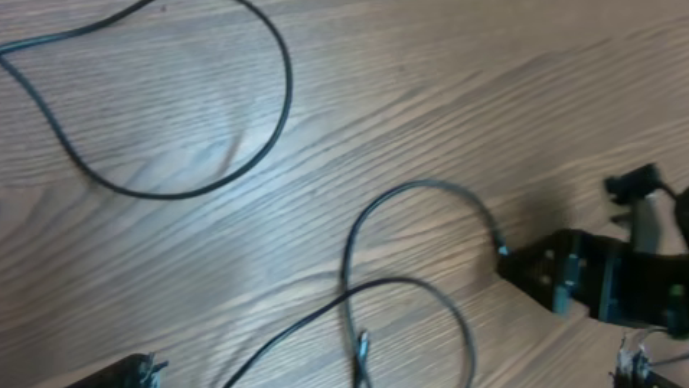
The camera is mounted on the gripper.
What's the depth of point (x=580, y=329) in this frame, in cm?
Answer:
Roughly 48.8 cm.
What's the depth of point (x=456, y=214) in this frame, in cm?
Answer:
Roughly 44.0 cm.
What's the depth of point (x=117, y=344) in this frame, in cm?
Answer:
Roughly 34.2 cm.
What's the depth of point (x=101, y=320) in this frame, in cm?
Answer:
Roughly 34.0 cm.
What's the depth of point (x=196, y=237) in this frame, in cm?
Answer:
Roughly 36.3 cm.
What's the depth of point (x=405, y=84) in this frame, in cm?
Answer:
Roughly 42.8 cm.
